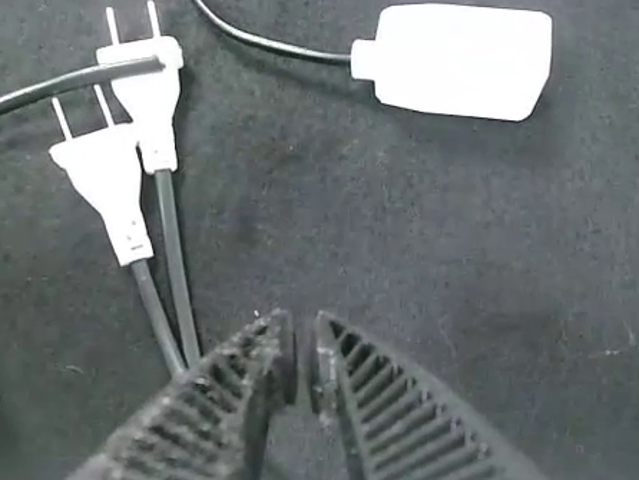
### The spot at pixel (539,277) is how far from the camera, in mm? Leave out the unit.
187

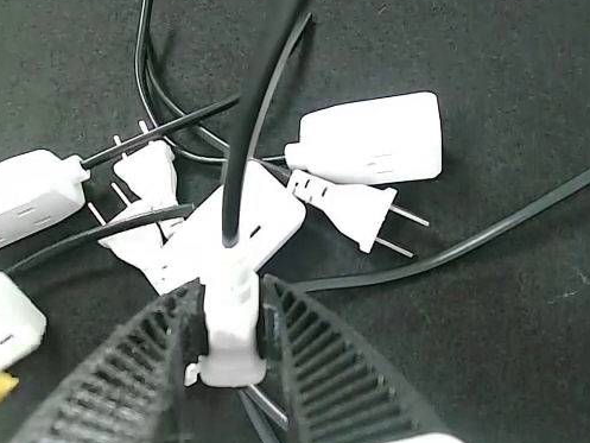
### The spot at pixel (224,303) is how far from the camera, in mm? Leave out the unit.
123

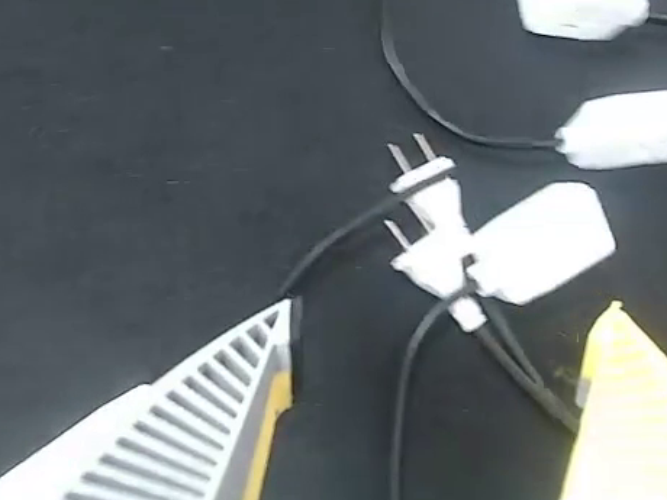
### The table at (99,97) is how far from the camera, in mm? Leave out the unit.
252

